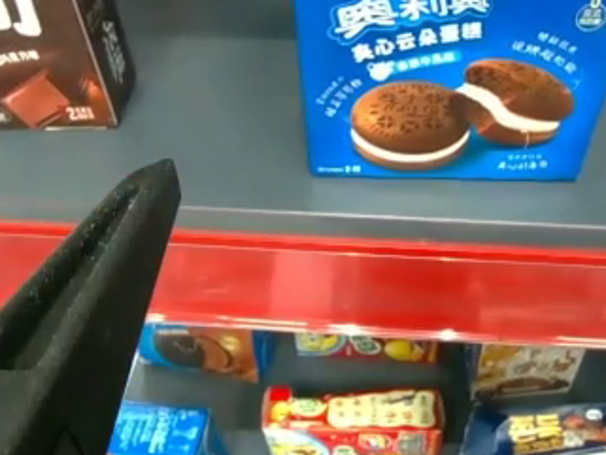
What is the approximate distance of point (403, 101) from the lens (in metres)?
0.226

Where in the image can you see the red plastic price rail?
(408, 276)

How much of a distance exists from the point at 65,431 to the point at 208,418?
0.469 m

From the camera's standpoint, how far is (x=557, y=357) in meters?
0.559

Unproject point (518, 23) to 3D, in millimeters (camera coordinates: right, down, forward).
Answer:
(72, -68, 198)

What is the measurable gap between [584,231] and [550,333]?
1.68 inches

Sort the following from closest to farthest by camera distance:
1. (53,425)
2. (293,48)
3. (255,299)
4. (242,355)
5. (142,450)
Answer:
1. (53,425)
2. (255,299)
3. (293,48)
4. (142,450)
5. (242,355)

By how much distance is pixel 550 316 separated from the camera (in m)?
0.233

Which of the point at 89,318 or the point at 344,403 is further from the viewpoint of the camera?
the point at 344,403

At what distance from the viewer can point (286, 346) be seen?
664 mm

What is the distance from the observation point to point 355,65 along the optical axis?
217 mm

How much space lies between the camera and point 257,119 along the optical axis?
0.285m

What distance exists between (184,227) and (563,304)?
0.496 ft

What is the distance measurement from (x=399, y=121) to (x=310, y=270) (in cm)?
6.7

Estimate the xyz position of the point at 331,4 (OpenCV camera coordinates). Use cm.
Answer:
(1.0, -7.3, 20.1)

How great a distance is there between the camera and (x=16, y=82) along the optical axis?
0.272m

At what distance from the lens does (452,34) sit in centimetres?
20.5

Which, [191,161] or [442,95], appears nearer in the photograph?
[442,95]
